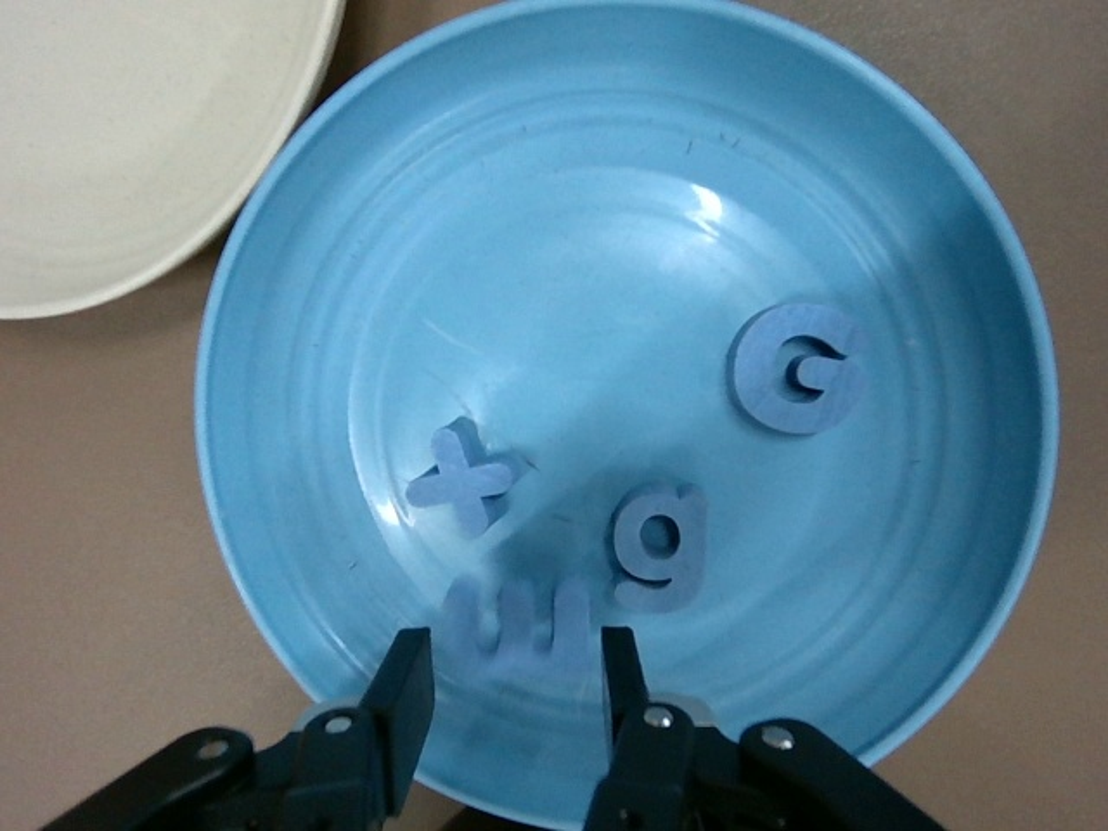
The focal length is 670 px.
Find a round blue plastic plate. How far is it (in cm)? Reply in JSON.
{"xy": [331, 260], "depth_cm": 17.4}
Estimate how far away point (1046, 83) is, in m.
0.154
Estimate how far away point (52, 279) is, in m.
0.181
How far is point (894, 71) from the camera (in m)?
0.158
